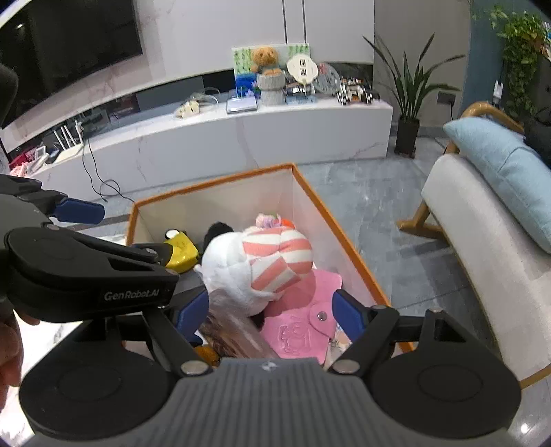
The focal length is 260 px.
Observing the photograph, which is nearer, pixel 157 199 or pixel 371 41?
pixel 157 199

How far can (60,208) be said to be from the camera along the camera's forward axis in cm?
13.8

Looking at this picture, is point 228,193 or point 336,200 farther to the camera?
point 336,200

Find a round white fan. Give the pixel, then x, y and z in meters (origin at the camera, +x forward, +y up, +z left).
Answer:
[303, 69], at (1.101, 0.811, -0.158)

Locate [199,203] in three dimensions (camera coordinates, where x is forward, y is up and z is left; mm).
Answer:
(327, 36, 95)

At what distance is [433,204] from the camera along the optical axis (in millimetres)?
610

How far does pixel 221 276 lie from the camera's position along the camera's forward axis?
0.717ft

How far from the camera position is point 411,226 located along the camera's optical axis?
0.775 meters

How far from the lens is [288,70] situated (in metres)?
1.090

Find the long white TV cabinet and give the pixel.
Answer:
[241, 138]

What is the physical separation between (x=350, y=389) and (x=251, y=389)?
2.1 cm

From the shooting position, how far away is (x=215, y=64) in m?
1.107

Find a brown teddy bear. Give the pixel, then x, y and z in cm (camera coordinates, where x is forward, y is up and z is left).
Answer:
[264, 57], at (102.7, 82.8, 3.6)

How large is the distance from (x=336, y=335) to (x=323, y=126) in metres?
1.123

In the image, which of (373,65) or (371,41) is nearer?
(371,41)

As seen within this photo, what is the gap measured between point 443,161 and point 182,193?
64.1 centimetres

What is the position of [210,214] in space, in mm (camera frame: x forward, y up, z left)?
(344, 23, 84)

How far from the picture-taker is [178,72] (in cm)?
110.3

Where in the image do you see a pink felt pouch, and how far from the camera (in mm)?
[299,333], 237 mm

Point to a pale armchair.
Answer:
(482, 261)

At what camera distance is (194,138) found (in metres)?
1.136

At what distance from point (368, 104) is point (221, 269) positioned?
4.086ft

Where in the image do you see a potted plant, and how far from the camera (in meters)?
[409,99], 1.124 meters
